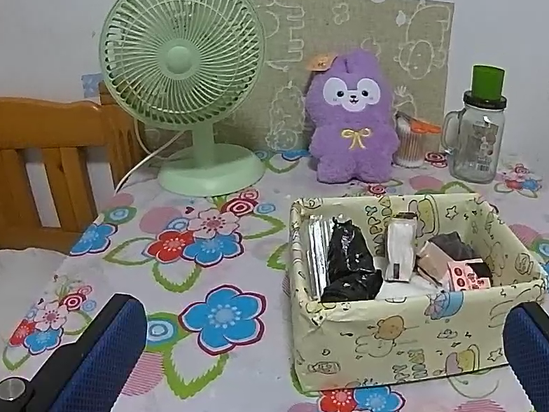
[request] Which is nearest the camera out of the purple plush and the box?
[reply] the box
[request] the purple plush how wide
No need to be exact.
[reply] 13 cm
